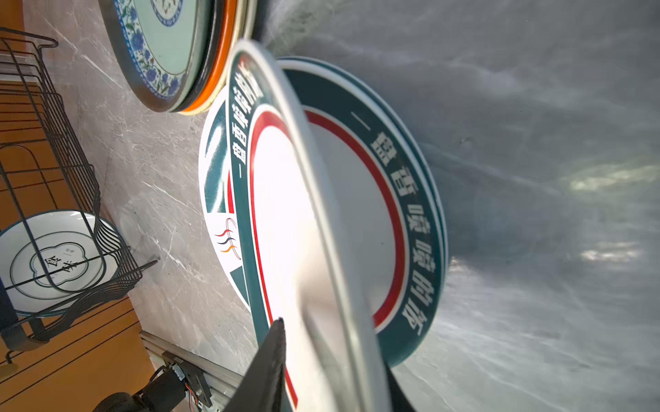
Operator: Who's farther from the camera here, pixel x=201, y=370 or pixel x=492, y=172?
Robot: pixel x=201, y=370
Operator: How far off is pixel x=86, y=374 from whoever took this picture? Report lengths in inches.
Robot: about 23.2 inches
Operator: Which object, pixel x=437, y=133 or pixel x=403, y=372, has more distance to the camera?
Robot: pixel x=403, y=372
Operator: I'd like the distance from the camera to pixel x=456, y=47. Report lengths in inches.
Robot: about 3.6 inches
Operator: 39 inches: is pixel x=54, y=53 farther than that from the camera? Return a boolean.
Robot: false
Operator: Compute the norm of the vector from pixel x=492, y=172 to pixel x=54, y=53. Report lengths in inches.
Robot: about 26.9 inches
